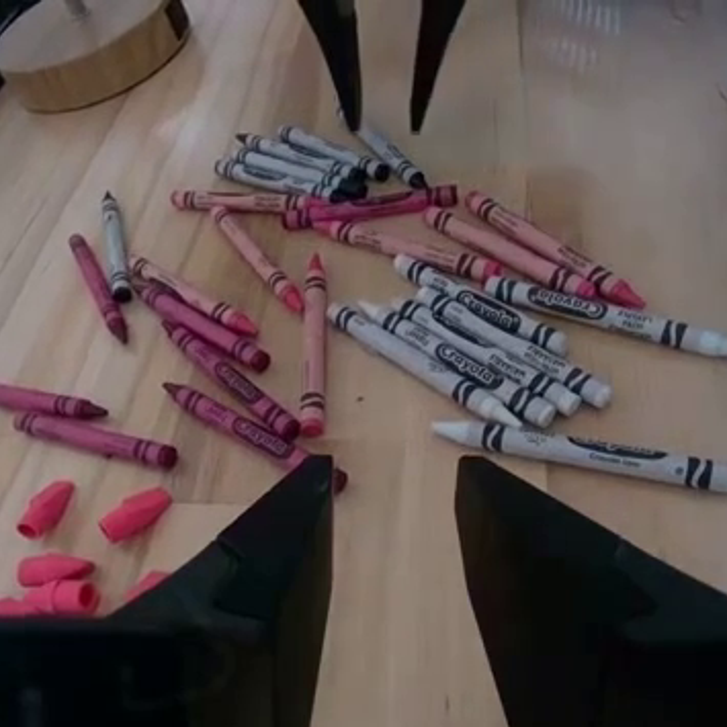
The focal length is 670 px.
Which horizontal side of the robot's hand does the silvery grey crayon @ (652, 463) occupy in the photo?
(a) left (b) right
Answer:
(b) right
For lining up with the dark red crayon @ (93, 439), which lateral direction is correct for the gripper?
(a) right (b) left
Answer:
(b) left
